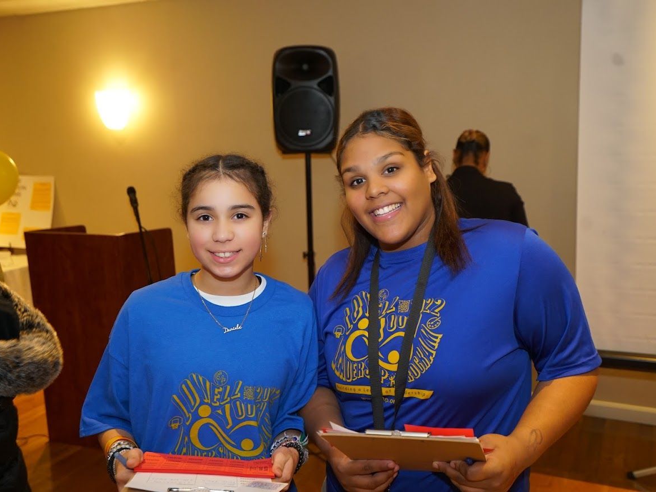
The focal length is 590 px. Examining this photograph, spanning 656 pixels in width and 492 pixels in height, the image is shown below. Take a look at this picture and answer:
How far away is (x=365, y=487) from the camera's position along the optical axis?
1.34 m

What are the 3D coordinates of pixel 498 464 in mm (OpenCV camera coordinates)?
(362, 461, 1237)

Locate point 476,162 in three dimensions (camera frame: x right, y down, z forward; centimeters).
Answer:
(98, -55, 386)

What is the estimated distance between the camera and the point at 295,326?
1532 mm

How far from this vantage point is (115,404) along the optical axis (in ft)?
4.84

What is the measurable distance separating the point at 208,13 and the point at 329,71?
5.42 feet

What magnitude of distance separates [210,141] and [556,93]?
2.94 meters

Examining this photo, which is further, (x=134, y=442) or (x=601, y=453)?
(x=601, y=453)

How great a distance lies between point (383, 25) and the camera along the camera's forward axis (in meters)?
4.57

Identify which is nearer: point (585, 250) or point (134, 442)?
point (134, 442)

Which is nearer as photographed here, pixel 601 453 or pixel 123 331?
pixel 123 331

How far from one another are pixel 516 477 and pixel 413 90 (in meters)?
3.61

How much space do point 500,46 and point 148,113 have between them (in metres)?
3.23

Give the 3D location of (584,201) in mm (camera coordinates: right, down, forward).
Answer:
(1579, -273, 3595)

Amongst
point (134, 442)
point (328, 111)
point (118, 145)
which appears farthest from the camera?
point (118, 145)

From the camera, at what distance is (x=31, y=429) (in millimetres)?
4162

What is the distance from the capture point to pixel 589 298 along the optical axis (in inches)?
142

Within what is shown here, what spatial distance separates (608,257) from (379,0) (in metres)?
2.57

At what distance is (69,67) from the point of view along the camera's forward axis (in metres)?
5.89

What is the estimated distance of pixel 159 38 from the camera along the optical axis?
17.7ft

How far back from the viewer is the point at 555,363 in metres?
1.41

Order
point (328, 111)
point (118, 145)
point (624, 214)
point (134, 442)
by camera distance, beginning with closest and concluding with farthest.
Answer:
1. point (134, 442)
2. point (624, 214)
3. point (328, 111)
4. point (118, 145)

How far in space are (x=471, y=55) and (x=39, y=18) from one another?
433 cm
